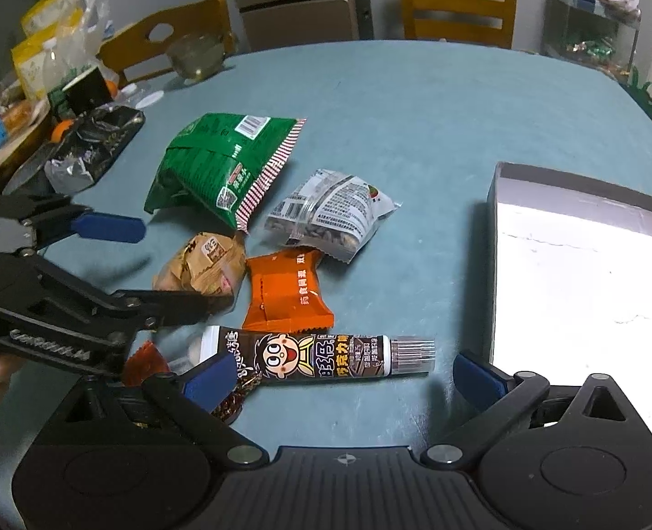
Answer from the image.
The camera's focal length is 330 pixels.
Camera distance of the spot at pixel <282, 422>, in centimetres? 16.9 cm
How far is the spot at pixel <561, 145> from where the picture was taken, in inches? 10.6 in
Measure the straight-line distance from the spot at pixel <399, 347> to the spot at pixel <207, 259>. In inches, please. 4.8 in
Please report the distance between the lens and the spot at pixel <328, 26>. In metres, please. 0.913 m
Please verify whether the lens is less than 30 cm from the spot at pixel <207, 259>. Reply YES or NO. YES
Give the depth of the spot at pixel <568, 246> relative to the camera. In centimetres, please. 19.8 cm
